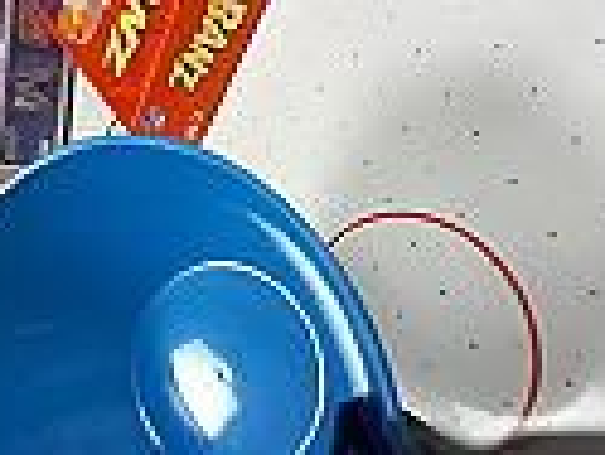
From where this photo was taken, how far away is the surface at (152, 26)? 269 millimetres
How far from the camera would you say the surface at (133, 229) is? 157 millimetres
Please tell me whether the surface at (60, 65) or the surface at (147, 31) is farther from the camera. the surface at (60, 65)
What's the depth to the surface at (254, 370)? 161 millimetres
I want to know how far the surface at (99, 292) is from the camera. 175 millimetres
